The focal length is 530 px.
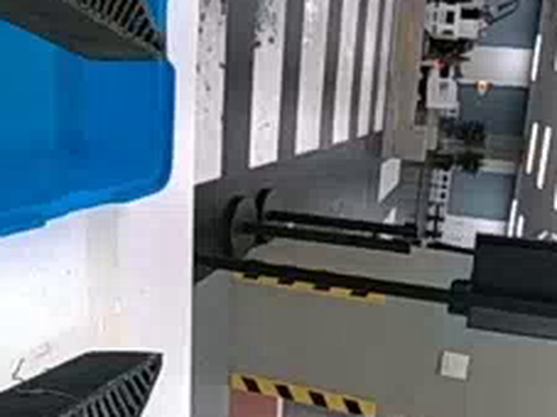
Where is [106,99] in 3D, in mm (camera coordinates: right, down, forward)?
(-154, -100, 511)

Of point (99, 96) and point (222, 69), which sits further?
point (222, 69)

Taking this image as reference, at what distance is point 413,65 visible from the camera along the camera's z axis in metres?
7.060

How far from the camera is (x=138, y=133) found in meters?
0.515

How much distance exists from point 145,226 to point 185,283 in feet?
0.426

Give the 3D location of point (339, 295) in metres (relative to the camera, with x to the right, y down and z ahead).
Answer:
(0.308, 0.429, 2.605)

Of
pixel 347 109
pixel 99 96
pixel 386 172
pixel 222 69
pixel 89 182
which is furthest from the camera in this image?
pixel 386 172

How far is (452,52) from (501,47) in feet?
5.075

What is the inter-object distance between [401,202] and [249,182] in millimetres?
6411

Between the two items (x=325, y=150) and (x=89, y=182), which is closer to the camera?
(x=89, y=182)

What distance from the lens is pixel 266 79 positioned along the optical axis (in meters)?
2.880

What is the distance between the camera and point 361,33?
4764 millimetres

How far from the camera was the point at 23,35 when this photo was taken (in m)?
0.458

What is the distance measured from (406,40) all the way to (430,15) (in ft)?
7.482

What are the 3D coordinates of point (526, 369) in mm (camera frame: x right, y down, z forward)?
(1147, 749, 2326)

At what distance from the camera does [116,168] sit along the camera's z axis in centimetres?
51.1

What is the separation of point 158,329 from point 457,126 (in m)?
11.007

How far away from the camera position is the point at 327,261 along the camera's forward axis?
9.165 feet

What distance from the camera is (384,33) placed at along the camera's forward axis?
5769 millimetres

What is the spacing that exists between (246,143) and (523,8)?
9.386 metres

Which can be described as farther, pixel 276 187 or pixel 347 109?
pixel 347 109

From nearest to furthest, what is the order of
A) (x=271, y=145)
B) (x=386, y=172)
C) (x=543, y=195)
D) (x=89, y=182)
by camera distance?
(x=89, y=182)
(x=271, y=145)
(x=386, y=172)
(x=543, y=195)

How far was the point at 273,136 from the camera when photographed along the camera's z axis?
10.136ft
